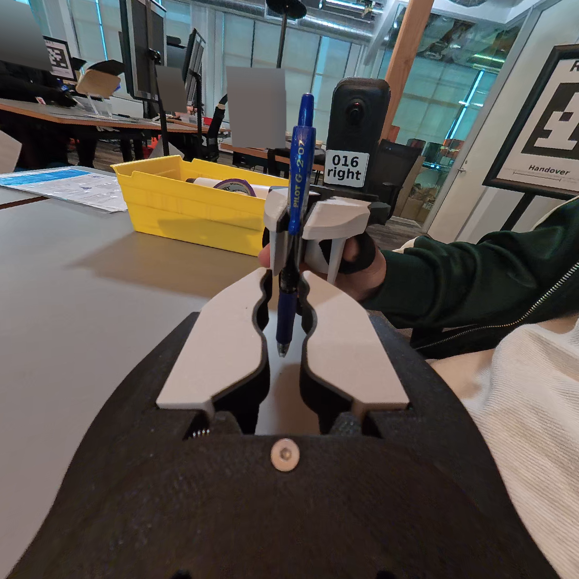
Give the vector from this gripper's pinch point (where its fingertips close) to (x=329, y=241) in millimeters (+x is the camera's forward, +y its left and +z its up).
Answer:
(21, -28, 23)

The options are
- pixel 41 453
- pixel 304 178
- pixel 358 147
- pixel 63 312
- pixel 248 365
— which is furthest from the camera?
pixel 63 312

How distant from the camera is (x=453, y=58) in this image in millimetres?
4242

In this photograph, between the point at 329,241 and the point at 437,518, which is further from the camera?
the point at 329,241

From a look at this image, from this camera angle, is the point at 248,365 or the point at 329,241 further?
the point at 329,241

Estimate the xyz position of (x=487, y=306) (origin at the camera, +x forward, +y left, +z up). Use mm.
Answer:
(305, -249, -21)

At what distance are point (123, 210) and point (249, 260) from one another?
292 mm

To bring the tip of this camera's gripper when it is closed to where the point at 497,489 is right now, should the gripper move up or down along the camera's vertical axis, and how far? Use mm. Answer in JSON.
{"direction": "down", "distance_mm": 49}

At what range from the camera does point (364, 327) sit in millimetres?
88

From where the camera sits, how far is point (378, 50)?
172.06 inches

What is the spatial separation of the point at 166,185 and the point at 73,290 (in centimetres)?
18.7

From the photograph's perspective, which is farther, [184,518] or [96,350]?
[96,350]

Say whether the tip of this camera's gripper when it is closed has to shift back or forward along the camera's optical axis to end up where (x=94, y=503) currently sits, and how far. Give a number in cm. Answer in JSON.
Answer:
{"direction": "back", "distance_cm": 9.8}

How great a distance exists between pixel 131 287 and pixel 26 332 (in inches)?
3.86

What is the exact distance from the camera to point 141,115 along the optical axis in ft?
16.361

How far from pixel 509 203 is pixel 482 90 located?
331.7cm

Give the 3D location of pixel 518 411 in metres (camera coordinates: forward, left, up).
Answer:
(0.184, -0.174, -0.092)

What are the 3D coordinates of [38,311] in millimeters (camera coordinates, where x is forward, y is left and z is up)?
(239, 247, -22)

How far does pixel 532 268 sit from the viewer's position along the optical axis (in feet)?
0.954

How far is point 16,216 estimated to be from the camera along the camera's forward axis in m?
0.385

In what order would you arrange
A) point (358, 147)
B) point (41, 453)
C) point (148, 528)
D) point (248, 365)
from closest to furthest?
point (148, 528) → point (248, 365) → point (41, 453) → point (358, 147)

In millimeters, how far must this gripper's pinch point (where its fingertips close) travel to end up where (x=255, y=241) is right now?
275

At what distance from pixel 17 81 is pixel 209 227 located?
119.06 inches

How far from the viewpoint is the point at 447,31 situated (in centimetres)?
373.3

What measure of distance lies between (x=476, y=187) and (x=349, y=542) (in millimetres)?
3775

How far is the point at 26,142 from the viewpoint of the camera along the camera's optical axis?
1.776m

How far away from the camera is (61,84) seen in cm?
230.4
